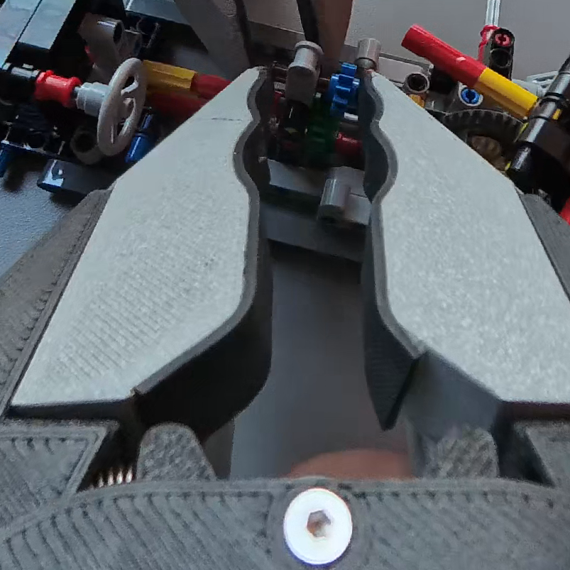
Along the camera's viewing axis, the grey steering wheel at (118, 102) is 0.13 metres out.
The picture puts the small grey connector at (305, 58) at a depth of 0.13 metres.
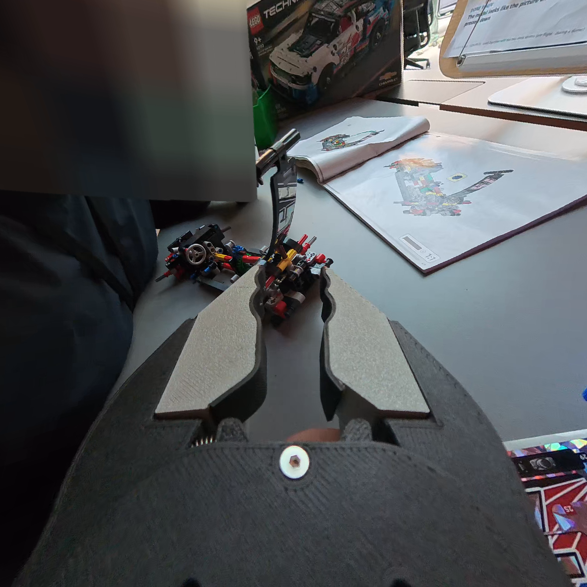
Along the camera's viewing axis, the surface at (254, 358) is 0.08 metres out.
The picture puts the surface at (320, 186) at a depth of 0.37 metres.
